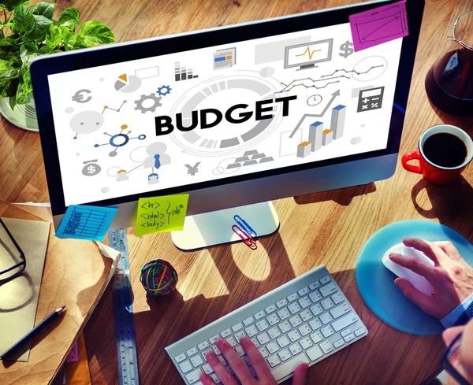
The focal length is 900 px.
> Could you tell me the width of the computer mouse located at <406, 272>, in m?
About 0.06 meters, judging by the image.
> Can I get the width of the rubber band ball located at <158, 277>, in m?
Around 0.06 meters across.
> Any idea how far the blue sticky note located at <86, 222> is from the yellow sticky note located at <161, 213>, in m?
My estimate is 0.11 meters.
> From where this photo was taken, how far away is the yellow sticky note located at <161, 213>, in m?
Somewhere near 1.34 meters.
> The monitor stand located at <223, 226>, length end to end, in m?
It's 0.18 meters long.
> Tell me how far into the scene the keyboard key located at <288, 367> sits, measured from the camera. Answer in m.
1.38 meters or so.
